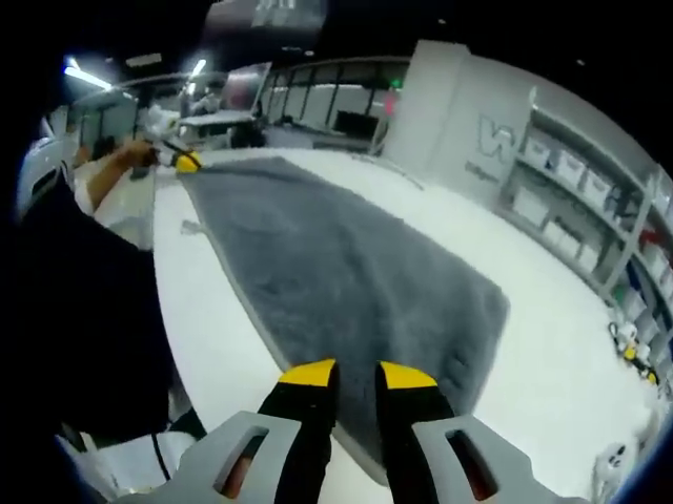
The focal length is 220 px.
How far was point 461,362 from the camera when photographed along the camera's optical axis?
0.167m

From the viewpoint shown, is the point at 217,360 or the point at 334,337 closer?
the point at 217,360

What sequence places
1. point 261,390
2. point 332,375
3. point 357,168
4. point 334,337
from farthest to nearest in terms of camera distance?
point 357,168
point 334,337
point 261,390
point 332,375

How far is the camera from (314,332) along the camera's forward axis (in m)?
0.166

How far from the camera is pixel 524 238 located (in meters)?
0.731

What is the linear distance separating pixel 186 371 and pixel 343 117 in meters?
4.042

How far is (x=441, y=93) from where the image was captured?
2.035m

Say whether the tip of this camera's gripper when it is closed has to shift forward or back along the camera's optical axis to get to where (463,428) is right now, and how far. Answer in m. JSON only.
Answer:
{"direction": "back", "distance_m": 0.079}

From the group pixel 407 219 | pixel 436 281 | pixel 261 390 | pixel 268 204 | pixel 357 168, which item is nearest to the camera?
pixel 261 390

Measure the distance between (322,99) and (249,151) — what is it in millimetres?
4508

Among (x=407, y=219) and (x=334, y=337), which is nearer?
(x=334, y=337)

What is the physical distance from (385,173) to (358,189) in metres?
0.356

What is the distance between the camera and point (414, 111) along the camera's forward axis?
91.95 inches

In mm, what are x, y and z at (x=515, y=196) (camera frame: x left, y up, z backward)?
(-1683, 652, -1739)

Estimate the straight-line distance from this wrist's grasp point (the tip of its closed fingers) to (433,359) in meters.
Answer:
0.077

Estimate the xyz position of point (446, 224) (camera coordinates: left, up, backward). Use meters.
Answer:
(-0.234, 0.089, -0.501)

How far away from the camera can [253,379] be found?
0.127 meters

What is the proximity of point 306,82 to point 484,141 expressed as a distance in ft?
14.150

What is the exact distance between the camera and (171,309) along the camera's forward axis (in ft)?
0.475

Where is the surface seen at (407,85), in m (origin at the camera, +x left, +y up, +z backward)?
(-0.772, 2.346, -2.227)

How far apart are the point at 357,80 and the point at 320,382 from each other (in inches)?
188.54

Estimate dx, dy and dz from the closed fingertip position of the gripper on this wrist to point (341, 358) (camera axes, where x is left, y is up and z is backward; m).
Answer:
(0.017, -0.016, -0.025)

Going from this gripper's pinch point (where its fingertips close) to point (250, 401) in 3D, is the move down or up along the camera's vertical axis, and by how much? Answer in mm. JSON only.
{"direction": "down", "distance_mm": 35}

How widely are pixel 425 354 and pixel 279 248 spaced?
0.615 ft

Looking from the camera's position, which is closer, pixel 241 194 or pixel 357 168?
pixel 241 194

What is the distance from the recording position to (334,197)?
16.89 inches

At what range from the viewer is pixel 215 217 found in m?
0.266
